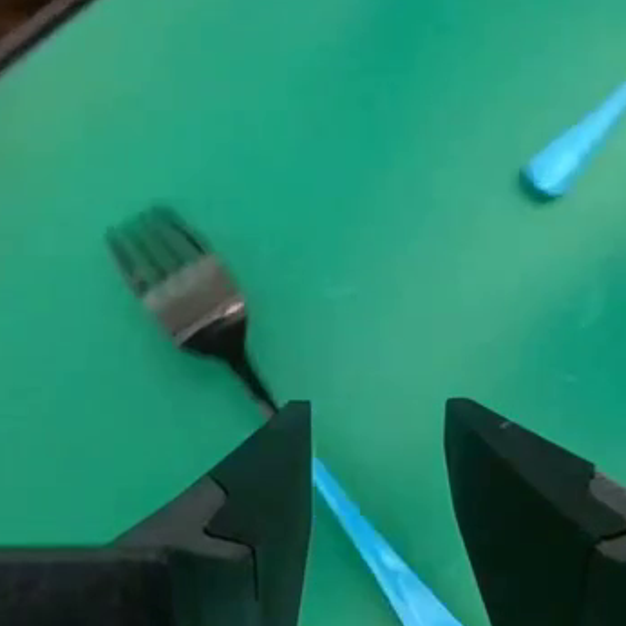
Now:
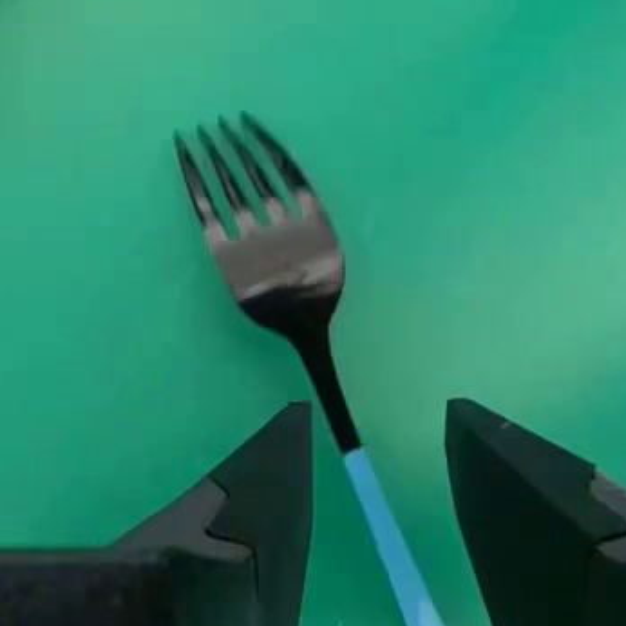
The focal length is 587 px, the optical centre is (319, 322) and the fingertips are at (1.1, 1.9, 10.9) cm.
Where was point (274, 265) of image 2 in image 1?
[200, 310]
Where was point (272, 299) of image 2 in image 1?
[203, 332]
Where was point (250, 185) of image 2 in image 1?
[169, 258]
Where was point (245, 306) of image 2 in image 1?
[186, 344]
